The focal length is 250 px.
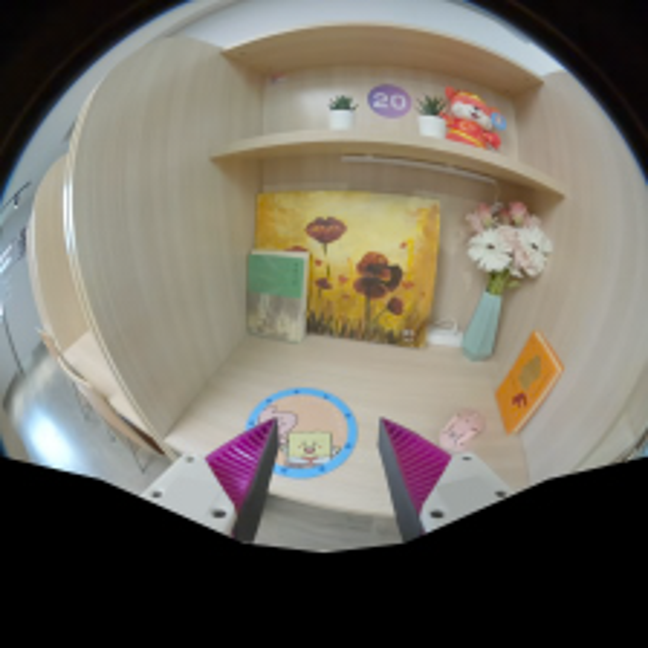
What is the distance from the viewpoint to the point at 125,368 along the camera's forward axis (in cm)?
31.2

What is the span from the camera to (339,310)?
2.252ft

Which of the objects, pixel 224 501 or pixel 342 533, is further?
pixel 342 533

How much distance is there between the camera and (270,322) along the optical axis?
705 mm

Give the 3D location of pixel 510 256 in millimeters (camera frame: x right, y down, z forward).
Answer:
(413, -149, 432)

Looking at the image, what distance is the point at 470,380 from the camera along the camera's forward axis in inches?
21.88

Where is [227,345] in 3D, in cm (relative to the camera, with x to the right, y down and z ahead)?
(-25.9, 6.0, 63.7)

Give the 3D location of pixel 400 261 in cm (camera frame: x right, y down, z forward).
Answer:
(19.0, -15.3, 60.0)

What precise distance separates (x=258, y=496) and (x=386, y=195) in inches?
24.85

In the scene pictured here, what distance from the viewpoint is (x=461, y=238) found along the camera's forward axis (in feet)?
1.94

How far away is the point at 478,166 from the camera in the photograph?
14.43 inches

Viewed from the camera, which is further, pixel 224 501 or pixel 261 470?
pixel 261 470

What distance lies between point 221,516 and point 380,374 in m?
0.56

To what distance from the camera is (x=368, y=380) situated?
1.893 ft

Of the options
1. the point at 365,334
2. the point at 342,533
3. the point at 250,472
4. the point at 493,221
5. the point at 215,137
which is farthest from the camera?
the point at 342,533

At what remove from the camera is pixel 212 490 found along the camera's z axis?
72 mm

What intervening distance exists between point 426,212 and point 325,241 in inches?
10.65

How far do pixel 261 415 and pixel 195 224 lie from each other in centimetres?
41.3

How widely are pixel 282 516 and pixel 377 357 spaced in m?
0.89

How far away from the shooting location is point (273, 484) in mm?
356

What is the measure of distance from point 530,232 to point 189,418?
0.86m

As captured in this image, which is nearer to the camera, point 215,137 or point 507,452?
point 507,452

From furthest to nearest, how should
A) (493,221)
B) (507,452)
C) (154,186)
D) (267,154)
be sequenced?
(267,154) > (493,221) > (507,452) > (154,186)
